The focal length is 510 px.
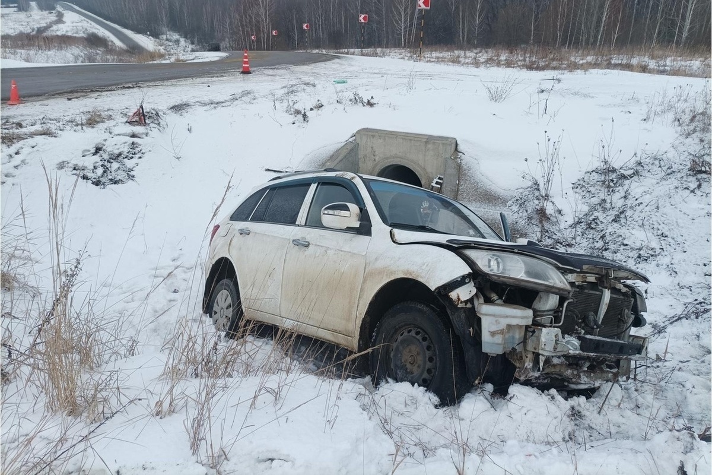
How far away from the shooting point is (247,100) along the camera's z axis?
1318 cm

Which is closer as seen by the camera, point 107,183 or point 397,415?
point 397,415

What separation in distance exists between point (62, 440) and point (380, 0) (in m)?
65.4

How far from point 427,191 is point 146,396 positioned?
3.05 m

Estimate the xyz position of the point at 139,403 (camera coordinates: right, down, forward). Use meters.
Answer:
(-1.31, 1.00, 3.06)

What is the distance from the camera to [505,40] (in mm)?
44375

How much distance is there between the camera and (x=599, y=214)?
726 centimetres

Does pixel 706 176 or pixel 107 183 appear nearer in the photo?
pixel 706 176

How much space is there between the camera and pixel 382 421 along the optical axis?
10.2 feet

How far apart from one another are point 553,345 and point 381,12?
6307 centimetres

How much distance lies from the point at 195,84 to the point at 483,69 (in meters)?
10.0

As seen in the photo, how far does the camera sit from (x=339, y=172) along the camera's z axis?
4871 mm

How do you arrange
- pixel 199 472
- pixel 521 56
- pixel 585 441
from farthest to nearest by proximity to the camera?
pixel 521 56, pixel 585 441, pixel 199 472

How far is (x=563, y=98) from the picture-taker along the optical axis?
36.1 feet

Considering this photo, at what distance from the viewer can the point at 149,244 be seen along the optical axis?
26.6ft

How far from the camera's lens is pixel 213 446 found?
267 cm

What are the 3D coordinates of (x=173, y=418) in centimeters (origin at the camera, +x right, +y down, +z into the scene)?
(-105, 104, 292)

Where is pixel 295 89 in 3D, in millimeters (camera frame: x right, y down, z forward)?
(-1697, -4156, 14266)

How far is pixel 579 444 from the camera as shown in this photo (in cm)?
310

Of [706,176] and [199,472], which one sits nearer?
[199,472]

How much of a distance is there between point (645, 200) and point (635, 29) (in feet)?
139

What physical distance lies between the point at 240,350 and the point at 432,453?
1.48m

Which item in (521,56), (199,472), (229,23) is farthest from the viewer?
(229,23)
